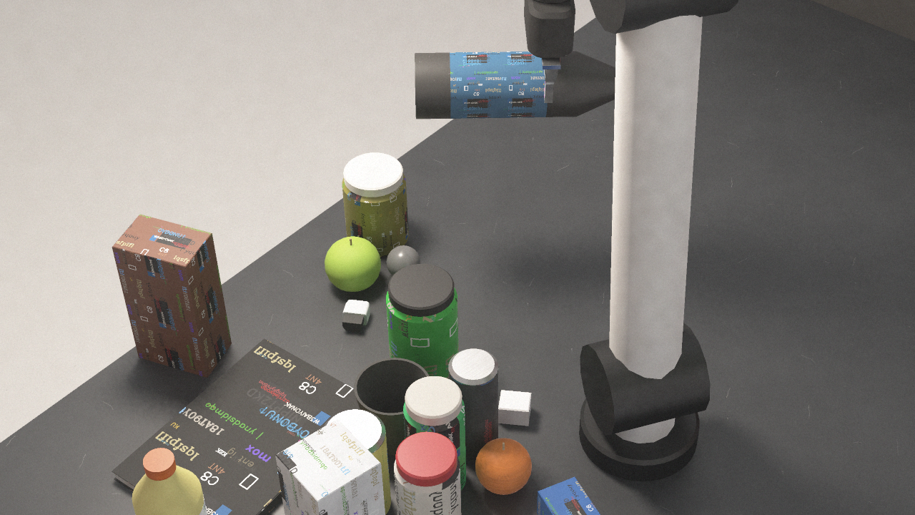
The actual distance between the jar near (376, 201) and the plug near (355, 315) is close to 0.15 meters.
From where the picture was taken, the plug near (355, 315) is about 1.74 meters away.
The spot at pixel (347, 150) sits 3.04 meters from the camera.
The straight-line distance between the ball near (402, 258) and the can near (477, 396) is 0.32 meters.
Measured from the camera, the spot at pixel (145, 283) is 1.62 meters away.
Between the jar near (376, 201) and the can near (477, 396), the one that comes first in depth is the can.
